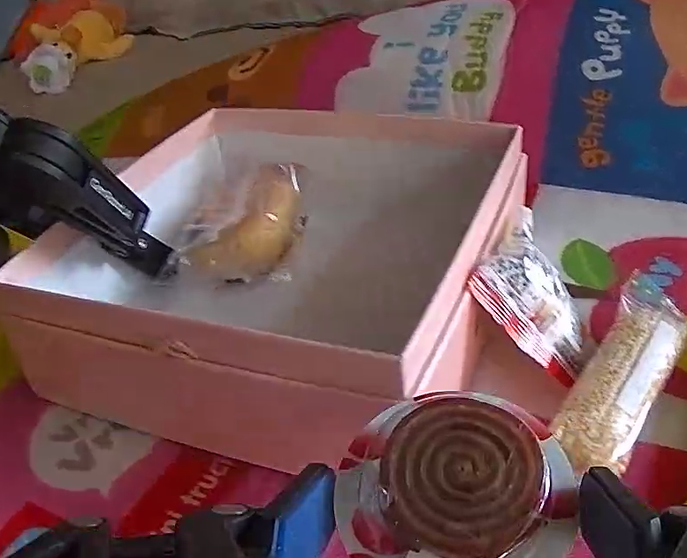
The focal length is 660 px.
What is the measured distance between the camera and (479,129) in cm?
34.5

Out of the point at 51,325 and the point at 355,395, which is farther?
the point at 51,325

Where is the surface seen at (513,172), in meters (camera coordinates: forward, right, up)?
(0.325, 0.085, 0.055)

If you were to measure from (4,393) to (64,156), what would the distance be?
0.13 metres

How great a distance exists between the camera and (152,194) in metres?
0.36

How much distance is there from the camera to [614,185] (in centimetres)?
38.6

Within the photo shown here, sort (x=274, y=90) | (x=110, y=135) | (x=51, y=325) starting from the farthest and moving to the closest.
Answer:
(x=110, y=135) → (x=274, y=90) → (x=51, y=325)

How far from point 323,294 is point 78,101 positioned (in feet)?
2.98

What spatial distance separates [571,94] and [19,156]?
331 millimetres

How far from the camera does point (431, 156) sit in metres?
0.36

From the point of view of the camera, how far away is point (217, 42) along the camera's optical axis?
4.021 ft

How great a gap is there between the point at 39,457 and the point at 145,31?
54.49 inches

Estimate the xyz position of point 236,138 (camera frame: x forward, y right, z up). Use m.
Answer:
(0.408, -0.069, 0.088)

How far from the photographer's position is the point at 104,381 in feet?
0.85

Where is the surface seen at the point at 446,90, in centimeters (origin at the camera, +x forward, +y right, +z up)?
(44.6, 6.9, 13.2)

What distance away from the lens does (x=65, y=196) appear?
0.855 feet

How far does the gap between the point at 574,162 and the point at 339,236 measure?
158 mm

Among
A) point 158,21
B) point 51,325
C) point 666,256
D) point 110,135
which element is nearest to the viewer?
point 51,325

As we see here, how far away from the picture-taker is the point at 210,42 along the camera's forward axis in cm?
123.5

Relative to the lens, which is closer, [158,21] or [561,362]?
[561,362]

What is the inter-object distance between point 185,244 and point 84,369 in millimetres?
99

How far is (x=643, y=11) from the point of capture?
39.9cm

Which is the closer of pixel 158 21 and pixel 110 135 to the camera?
pixel 110 135
